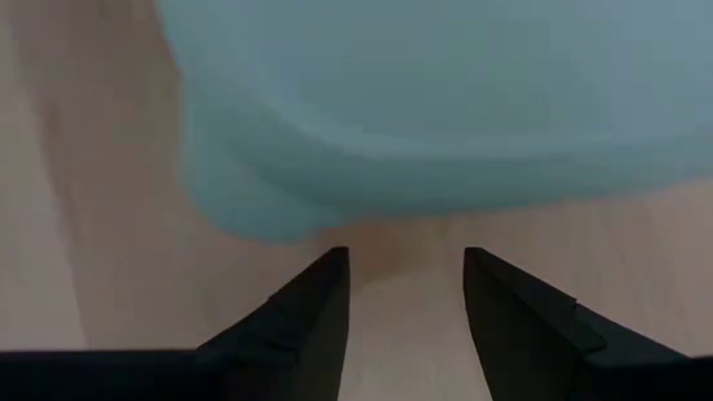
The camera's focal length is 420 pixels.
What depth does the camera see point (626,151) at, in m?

0.145 m from the camera.

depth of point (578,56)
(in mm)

Somewhere near 145 mm.

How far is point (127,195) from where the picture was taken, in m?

I'd estimate 0.153 m.

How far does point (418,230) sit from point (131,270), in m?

Around 0.103 m.

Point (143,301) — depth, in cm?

It's 15.1 cm away.

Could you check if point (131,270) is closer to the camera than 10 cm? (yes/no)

no

